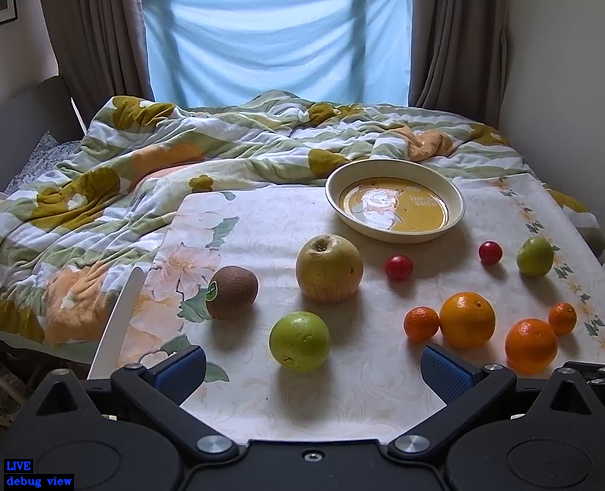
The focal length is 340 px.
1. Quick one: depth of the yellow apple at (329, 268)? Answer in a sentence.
It's roughly 316 millimetres from the lens.
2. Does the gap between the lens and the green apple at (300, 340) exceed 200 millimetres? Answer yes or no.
yes
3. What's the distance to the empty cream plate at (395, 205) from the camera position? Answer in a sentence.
It's about 465 millimetres away.
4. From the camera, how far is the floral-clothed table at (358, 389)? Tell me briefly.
About 270 millimetres from the camera.
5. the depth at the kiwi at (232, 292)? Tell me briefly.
About 319 millimetres.
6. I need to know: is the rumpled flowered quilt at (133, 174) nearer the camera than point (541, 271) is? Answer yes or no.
no
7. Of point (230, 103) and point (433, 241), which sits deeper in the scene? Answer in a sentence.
My answer is point (230, 103).
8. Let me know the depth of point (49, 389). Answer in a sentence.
That's 68 millimetres.
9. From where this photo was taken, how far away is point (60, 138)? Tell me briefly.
Somewhere near 1188 millimetres.
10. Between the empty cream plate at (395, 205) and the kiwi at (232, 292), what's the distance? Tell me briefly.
Roughly 268 millimetres.
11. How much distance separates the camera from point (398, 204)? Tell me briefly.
467 millimetres, roughly.
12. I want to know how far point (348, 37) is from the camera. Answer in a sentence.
It's roughly 1352 millimetres from the lens.
